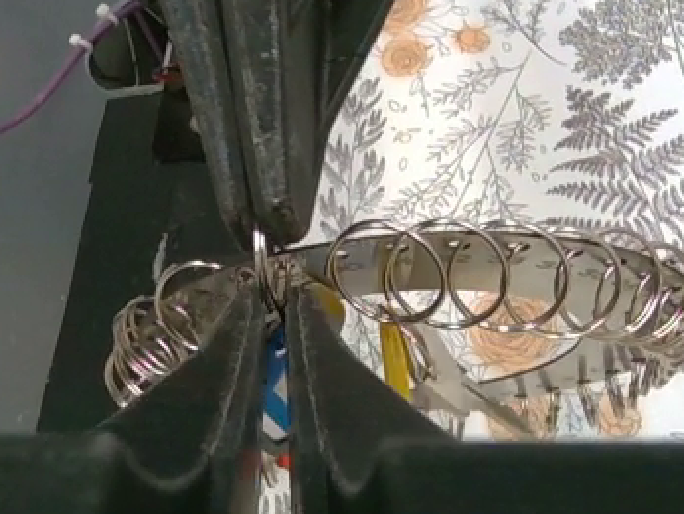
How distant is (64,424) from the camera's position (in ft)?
1.297

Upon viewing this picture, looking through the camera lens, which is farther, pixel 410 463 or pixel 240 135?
pixel 240 135

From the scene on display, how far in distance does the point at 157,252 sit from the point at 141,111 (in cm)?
10.5

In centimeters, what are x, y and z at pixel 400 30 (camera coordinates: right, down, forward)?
(3.4, -13.5, 45.8)

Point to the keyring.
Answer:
(540, 285)

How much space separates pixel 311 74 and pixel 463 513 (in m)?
0.117

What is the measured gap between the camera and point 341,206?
1.360 feet

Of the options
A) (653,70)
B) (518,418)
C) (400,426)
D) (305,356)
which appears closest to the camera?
(400,426)

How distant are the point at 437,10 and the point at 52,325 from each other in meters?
0.288

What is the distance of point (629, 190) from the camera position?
14.97 inches

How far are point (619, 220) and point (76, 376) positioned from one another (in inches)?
11.20

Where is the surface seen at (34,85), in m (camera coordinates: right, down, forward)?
(-0.214, -0.119, 0.518)

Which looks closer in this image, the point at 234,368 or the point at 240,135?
the point at 234,368

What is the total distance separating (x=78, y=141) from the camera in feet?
1.586

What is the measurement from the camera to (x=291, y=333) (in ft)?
0.404

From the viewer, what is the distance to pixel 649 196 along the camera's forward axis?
37.7 centimetres

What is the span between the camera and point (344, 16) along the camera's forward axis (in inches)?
6.42

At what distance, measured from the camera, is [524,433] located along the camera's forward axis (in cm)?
33.5
